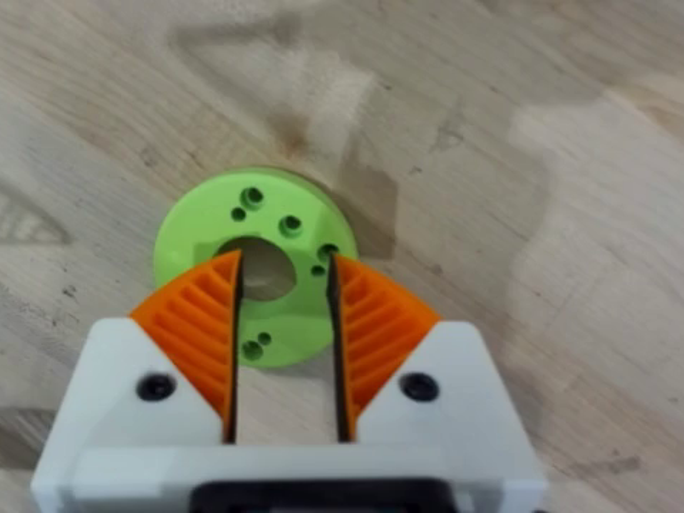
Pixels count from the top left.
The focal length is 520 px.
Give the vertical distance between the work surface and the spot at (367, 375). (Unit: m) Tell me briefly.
It's 0.115 m up.
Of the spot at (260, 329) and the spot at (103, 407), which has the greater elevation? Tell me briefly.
It's the spot at (103, 407).
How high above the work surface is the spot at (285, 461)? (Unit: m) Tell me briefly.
Its height is 0.150 m.
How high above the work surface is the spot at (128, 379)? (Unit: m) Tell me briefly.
Its height is 0.129 m.
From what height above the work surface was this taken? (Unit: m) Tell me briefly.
The camera is at 0.219 m.
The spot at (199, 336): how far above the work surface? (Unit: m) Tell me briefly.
It's 0.110 m up.
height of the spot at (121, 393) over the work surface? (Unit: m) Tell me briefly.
Its height is 0.132 m.
